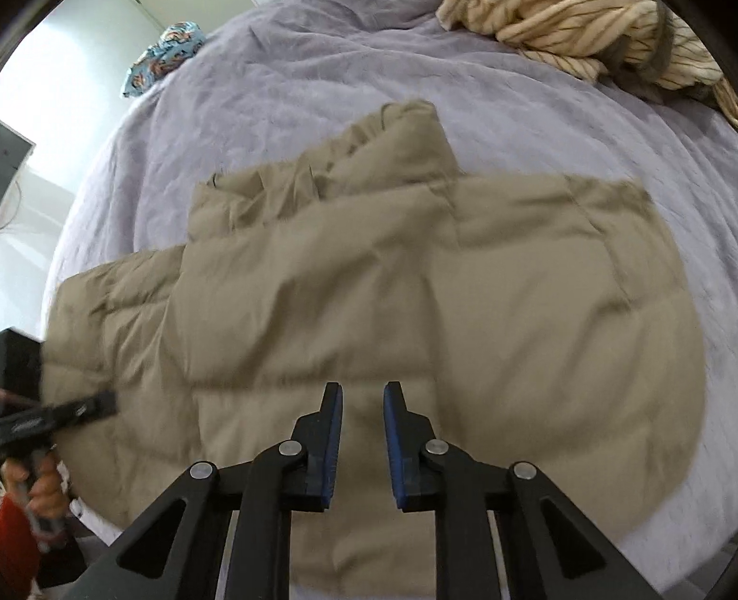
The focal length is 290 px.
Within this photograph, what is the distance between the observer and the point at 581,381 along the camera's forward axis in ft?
0.378

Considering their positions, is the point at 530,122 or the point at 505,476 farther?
the point at 530,122

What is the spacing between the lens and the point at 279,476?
6.3 cm

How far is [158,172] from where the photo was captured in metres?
0.385

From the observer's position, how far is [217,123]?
0.370 meters

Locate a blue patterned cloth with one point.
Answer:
(163, 50)

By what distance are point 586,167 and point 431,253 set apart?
23.2 centimetres

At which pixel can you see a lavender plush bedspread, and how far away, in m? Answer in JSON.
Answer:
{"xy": [320, 89], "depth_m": 0.344}

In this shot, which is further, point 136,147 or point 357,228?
point 136,147

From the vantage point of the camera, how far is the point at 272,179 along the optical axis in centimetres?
23.4

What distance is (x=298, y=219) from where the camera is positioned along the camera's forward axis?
180 mm

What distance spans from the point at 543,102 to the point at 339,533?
0.460 m

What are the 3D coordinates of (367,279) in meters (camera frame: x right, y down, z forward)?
(-0.001, -0.010, 0.149)

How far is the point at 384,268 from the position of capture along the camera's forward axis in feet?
0.490

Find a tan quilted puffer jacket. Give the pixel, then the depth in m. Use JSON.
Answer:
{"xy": [416, 289], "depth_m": 0.148}

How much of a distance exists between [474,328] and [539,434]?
6.2 cm

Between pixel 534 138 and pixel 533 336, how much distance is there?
24.5 centimetres

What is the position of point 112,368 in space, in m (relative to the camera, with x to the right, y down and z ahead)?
(-0.206, 0.051, 0.163)

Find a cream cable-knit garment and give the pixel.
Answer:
[606, 36]

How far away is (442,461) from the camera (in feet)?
0.241

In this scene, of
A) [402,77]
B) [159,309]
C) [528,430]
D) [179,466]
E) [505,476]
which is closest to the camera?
[505,476]
